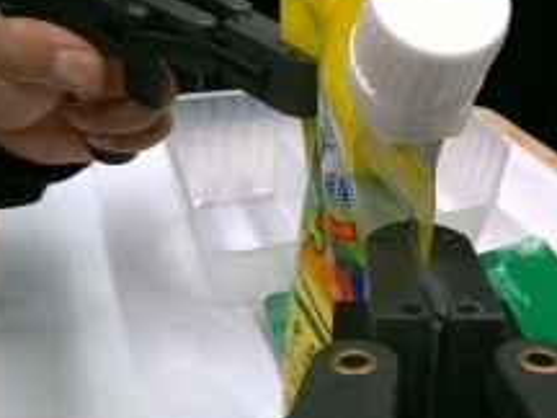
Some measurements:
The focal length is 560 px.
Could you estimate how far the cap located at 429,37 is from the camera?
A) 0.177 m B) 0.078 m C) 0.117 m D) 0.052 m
B
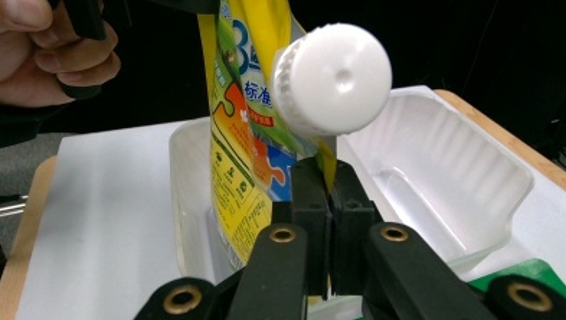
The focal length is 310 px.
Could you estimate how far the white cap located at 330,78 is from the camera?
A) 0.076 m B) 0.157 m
A
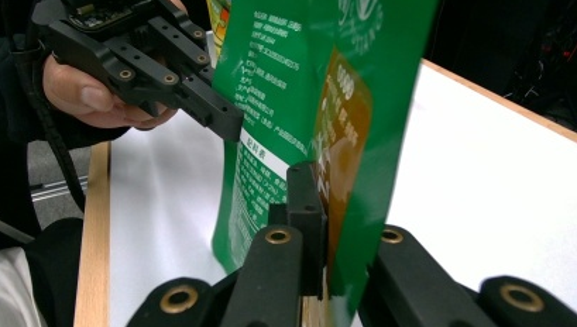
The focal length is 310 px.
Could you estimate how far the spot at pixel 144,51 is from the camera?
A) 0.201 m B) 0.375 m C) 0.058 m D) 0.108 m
A
